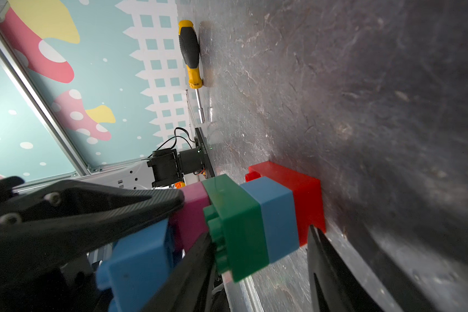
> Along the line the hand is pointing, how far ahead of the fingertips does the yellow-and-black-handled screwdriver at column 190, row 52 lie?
11.5 inches
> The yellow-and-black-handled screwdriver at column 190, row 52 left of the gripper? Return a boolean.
true
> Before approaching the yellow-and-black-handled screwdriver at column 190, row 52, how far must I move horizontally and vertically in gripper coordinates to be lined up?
4.8 inches to the left, 2.8 inches up
